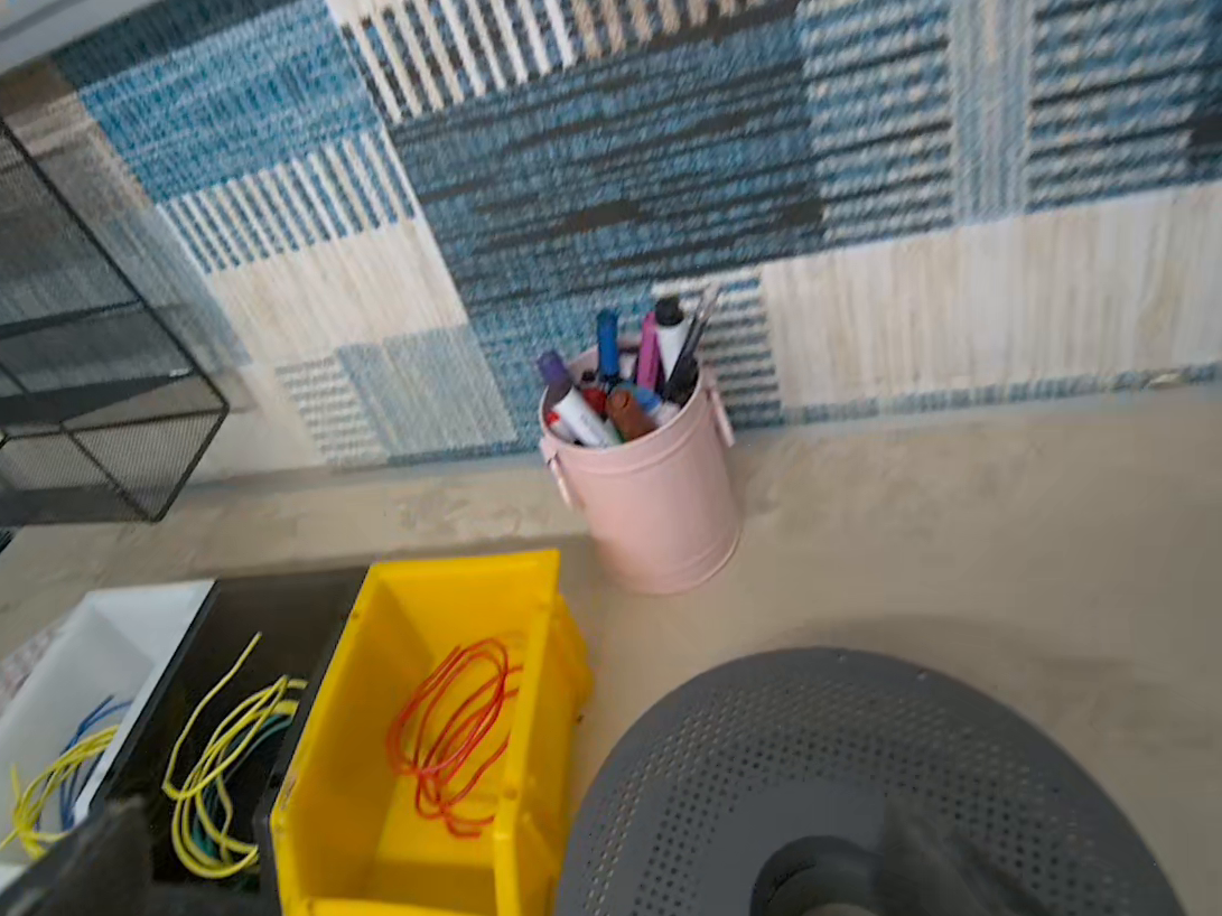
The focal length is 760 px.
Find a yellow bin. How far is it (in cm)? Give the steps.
Pixel: (372, 857)
Edges: (302, 738), (567, 781)
Size in pixels = √((567 - 302)² + (781 - 738)²) = 268 px
Actual size ≈ 13.0 cm
Depth = focal length · actual size / size in pixels = 760 · 13.0 / 268 = 36.9 cm
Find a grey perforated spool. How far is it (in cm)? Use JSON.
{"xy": [775, 754], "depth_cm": 30.8}
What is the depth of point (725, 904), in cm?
27.8
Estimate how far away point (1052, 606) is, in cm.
37.3
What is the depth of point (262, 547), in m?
0.65
